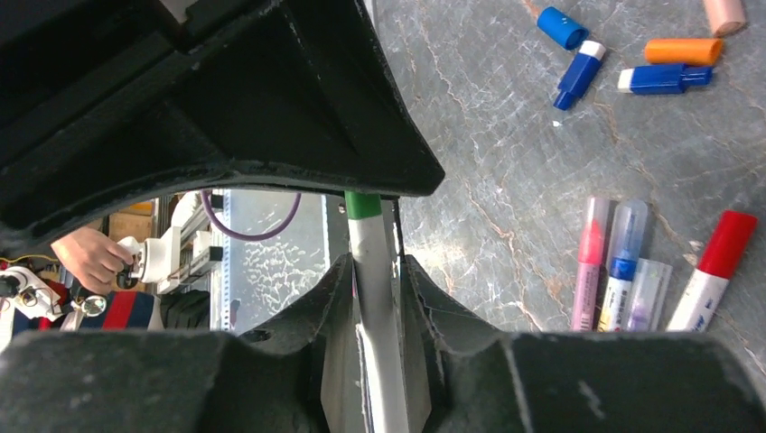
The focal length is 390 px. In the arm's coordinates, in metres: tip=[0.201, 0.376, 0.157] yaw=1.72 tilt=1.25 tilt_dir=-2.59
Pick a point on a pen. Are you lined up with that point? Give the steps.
Pen: at (631, 212)
Where the gripper would land if lowered vertically: (558, 272)
Gap right in the image ≈ 0.047 m
Gap up in the image ≈ 0.030 m
Image right, in the arm's axes = (cos(yaw), sin(yaw)) = (cos(1.72), sin(1.72)) = (-0.149, 0.989)
Image up, in the arm's axes = (-sin(yaw), cos(yaw)) = (-0.989, -0.149)
Move = gap right × image right + gap up × image up = 0.047 × (-0.149, 0.989) + 0.030 × (-0.989, -0.149) = (-0.037, 0.042) m
New position = tip + move = (0.201, 0.376) + (-0.037, 0.042) = (0.164, 0.418) m
Length of the move = √((-0.037)² + 0.042²) = 0.056 m
Lined up (within 0.02 m)? 0.056 ≥ 0.02, so no
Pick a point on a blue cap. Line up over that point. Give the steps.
Blue cap: at (556, 24)
Where the gripper would land if lowered vertically: (558, 272)
Gap right in the image ≈ 0.019 m
Gap up in the image ≈ 0.156 m
Image right, in the arm's axes = (cos(yaw), sin(yaw)) = (cos(1.72), sin(1.72)) = (-0.149, 0.989)
Image up, in the arm's axes = (-sin(yaw), cos(yaw)) = (-0.989, -0.149)
Move = gap right × image right + gap up × image up = 0.019 × (-0.149, 0.989) + 0.156 × (-0.989, -0.149) = (-0.157, -0.004) m
New position = tip + move = (0.201, 0.376) + (-0.157, -0.004) = (0.044, 0.372) m
Length of the move = √((-0.157)² + (-0.004)²) = 0.157 m
Lined up before the move (within 0.02 m)? 0.157 ≥ 0.02, so no
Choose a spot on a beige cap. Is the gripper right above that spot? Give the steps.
Beige cap: at (730, 23)
Where the gripper would land if lowered vertically: (558, 272)
Gap right in the image ≈ 0.097 m
Gap up in the image ≈ 0.115 m
Image right, in the arm's axes = (cos(yaw), sin(yaw)) = (cos(1.72), sin(1.72)) = (-0.149, 0.989)
Image up, in the arm's axes = (-sin(yaw), cos(yaw)) = (-0.989, -0.149)
Move = gap right × image right + gap up × image up = 0.097 × (-0.149, 0.989) + 0.115 × (-0.989, -0.149) = (-0.128, 0.079) m
New position = tip + move = (0.201, 0.376) + (-0.128, 0.079) = (0.073, 0.455) m
Length of the move = √((-0.128)² + 0.079²) = 0.150 m
Lined up (within 0.02 m)? 0.150 ≥ 0.02, so no
